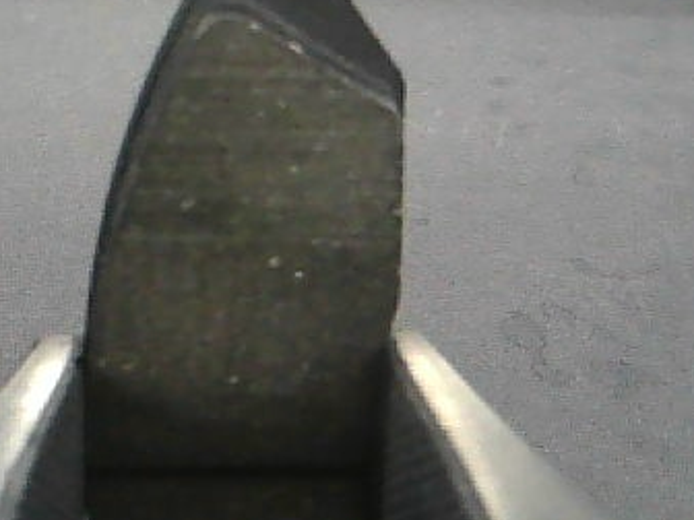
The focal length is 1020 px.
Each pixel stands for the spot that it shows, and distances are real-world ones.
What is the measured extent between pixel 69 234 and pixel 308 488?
15.67 inches

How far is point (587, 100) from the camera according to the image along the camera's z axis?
62.8cm

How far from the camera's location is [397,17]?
696mm

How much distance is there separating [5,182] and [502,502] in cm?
48.3

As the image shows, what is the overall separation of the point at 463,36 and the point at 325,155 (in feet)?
1.933

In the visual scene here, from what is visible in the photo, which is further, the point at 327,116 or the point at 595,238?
the point at 595,238

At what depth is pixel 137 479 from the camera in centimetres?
12.2

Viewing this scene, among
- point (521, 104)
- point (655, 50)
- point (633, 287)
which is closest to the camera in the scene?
point (633, 287)

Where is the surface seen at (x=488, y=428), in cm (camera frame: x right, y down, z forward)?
(1.3, 1.5, 9.9)

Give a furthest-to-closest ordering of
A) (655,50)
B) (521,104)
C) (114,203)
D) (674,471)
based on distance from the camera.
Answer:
(655,50) → (521,104) → (674,471) → (114,203)

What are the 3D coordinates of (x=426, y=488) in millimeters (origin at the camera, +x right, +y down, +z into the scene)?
(7, 21, 100)

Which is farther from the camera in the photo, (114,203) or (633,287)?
(633,287)

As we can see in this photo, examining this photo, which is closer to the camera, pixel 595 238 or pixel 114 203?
pixel 114 203

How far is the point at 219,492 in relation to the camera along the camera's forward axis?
12.4cm

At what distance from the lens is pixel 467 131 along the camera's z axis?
594mm

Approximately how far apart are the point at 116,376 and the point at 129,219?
19 mm

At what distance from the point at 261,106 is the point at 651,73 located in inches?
23.13

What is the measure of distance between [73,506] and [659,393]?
0.382m

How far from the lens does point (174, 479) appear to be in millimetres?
123

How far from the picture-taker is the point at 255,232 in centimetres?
11.5

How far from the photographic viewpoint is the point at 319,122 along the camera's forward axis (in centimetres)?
11.5

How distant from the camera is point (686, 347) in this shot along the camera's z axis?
0.477m

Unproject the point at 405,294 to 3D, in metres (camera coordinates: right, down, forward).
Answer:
(0.027, 0.016, 0.486)
